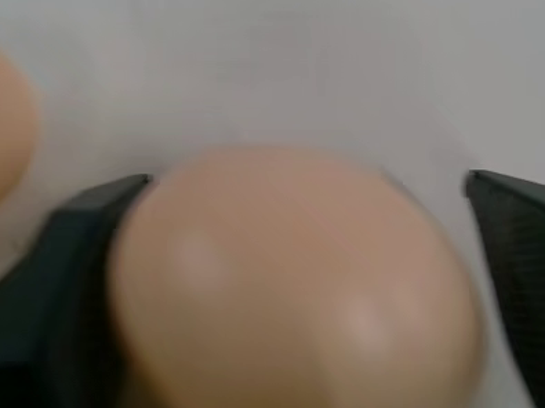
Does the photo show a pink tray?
No

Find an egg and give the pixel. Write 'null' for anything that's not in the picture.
column 293, row 314

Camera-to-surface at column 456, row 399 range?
Around 69 millimeters

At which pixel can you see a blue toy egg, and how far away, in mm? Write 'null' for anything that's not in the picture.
null

